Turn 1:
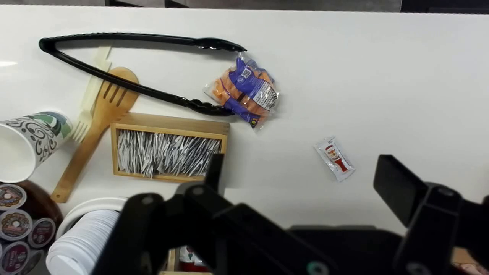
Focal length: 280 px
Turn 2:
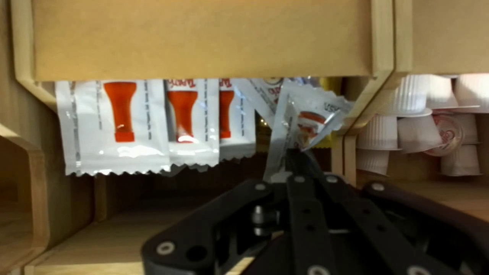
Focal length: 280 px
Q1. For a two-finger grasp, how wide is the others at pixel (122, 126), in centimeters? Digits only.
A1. 5.1

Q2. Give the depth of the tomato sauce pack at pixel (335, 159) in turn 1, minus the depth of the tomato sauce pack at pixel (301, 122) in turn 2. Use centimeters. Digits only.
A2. 36.3

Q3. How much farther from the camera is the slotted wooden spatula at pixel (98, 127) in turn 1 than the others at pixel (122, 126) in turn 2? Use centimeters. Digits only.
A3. 34.8

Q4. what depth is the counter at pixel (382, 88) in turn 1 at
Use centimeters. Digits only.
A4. 46.2

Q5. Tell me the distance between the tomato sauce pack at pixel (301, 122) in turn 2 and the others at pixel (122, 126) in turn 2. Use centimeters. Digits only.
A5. 8.7

